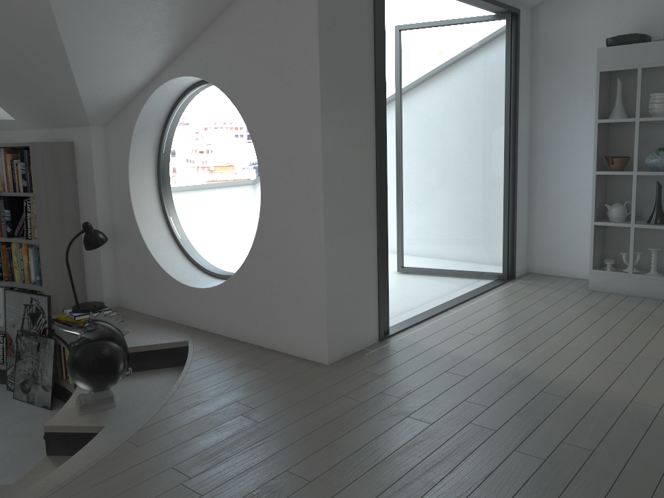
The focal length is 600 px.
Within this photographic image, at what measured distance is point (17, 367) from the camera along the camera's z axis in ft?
16.0

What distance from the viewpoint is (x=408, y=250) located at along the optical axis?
27.2m

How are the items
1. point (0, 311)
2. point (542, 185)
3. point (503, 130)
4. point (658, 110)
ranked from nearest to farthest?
point (0, 311), point (542, 185), point (658, 110), point (503, 130)

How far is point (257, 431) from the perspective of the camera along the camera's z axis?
277 cm

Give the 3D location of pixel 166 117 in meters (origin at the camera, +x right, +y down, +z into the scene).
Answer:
(-1.28, -1.02, 4.62)

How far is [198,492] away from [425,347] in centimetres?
190

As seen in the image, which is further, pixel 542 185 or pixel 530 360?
pixel 542 185

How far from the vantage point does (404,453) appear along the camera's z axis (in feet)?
8.37

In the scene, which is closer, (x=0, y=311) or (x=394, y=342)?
(x=394, y=342)

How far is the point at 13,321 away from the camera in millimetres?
4962

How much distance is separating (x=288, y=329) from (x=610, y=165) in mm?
24149

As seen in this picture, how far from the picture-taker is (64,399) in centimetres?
481

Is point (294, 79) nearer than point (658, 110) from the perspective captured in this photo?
Yes

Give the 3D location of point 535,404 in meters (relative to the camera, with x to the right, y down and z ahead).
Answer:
(1.00, 0.76, 2.98)

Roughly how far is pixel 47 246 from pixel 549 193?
4.38m

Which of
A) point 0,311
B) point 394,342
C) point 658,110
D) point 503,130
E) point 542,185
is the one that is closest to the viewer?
point 394,342

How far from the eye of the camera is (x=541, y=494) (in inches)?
88.1

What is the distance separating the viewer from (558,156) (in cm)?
549

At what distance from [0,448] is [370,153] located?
3.17 m

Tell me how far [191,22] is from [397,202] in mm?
2791

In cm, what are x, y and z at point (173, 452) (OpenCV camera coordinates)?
(-68, 87, 260)

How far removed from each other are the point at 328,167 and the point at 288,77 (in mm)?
566

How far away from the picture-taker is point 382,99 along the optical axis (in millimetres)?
3791
